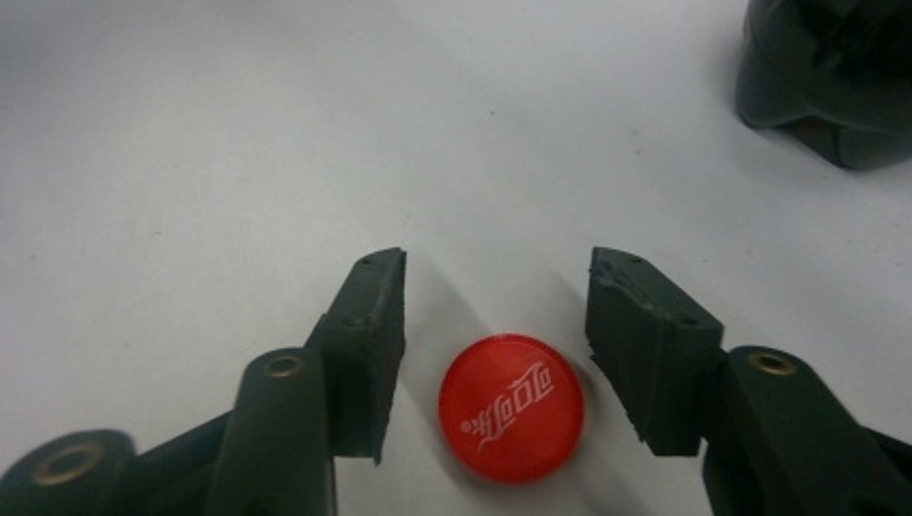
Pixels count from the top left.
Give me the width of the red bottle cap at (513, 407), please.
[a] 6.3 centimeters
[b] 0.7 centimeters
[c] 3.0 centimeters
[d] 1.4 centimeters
c
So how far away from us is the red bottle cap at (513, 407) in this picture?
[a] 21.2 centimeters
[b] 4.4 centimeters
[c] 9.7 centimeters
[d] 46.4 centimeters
c
